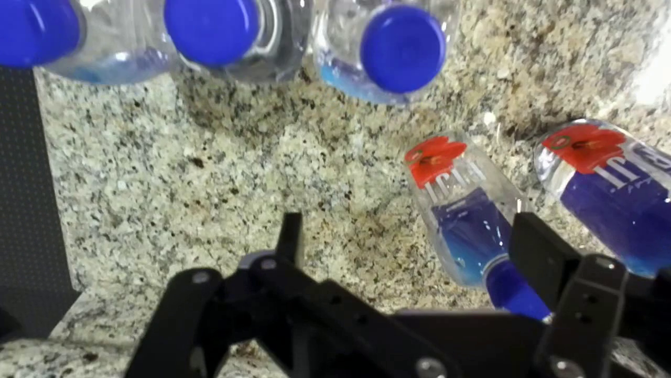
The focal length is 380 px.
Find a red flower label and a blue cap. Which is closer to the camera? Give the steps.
Red flower label: pixel (430, 158), depth ≈ 29.9 cm
Blue cap: pixel (404, 37), depth ≈ 13.0 cm
Comparison: 13.0 < 29.9
Closer: blue cap
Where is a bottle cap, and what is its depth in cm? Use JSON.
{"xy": [38, 21], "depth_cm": 12.4}
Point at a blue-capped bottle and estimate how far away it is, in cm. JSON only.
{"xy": [98, 42], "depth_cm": 15.4}
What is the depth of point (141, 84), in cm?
31.2
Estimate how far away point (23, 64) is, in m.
0.131
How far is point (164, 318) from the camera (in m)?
0.090
